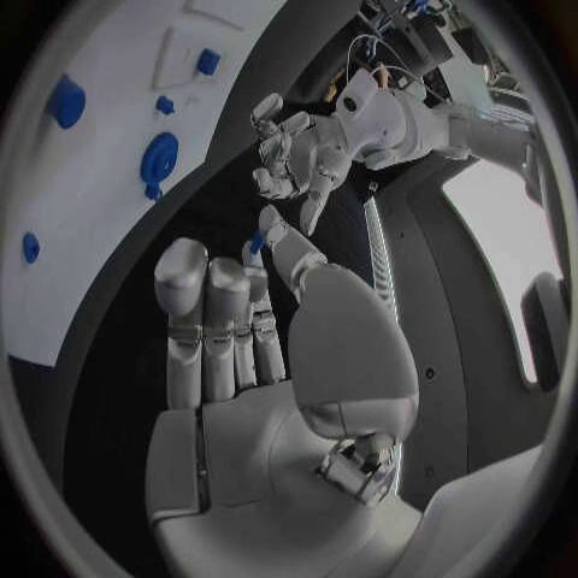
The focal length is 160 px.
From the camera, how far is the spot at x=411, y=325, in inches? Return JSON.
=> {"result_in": 49}
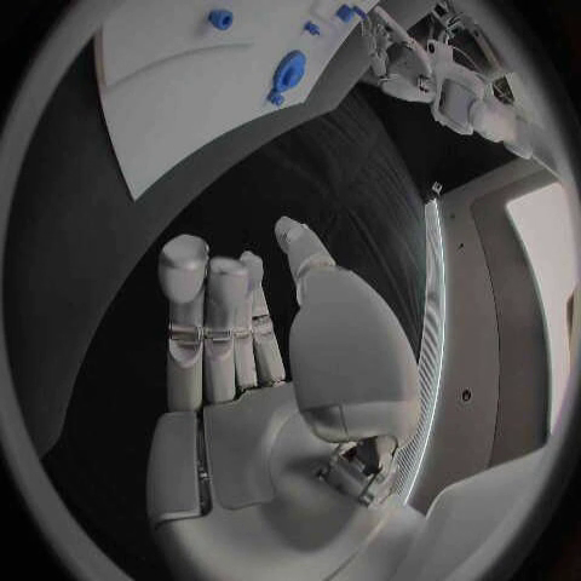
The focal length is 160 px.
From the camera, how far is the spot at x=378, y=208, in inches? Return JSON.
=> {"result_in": 43}
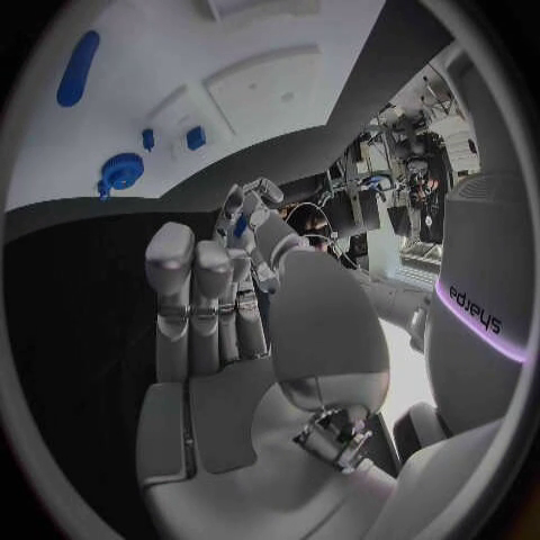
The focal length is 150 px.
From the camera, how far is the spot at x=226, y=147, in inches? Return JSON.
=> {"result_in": 9}
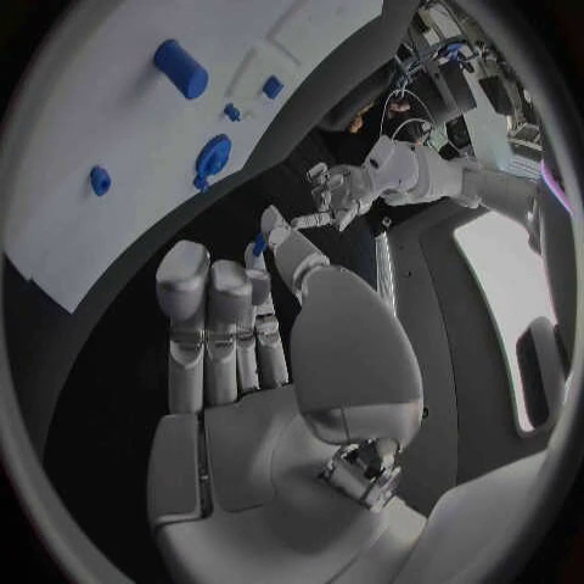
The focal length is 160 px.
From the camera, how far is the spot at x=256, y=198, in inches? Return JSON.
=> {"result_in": 36}
